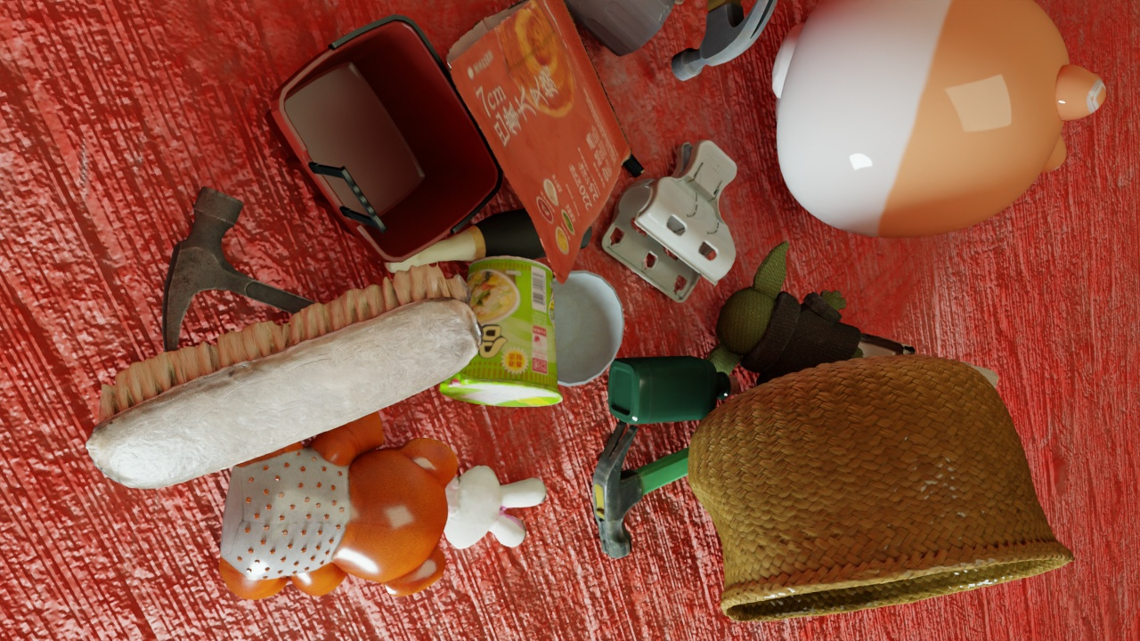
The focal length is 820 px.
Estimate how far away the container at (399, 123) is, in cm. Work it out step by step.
Edge pixels: (330, 43), (451, 235)
True size ≈ 15.5 cm
Size in the image = √((451 − 330)² + (235 − 43)²) = 227 px
Depth = focal length × true size ÷ size in the image = 820 × 15.5 ÷ 227 = 56.0 cm
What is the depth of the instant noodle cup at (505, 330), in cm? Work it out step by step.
Edge pixels: (500, 256), (500, 406)
True size ≈ 12.3 cm
Size in the image = 406 − 256 = 150 px
Depth = focal length × true size ÷ size in the image = 820 × 12.3 ÷ 150 = 67.2 cm
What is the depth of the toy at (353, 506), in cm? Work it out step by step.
Edge pixels: (223, 511), (447, 511)
True size ≈ 17.6 cm
Size in the image = 447 − 223 = 224 px
Depth = focal length × true size ÷ size in the image = 820 × 17.6 ÷ 224 = 64.4 cm
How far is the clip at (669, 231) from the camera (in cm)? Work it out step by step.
Edge pixels: (682, 144), (682, 302)
True size ≈ 15.3 cm
Size in the image = 302 − 144 = 158 px
Depth = focal length × true size ÷ size in the image = 820 × 15.3 ÷ 158 = 79.4 cm
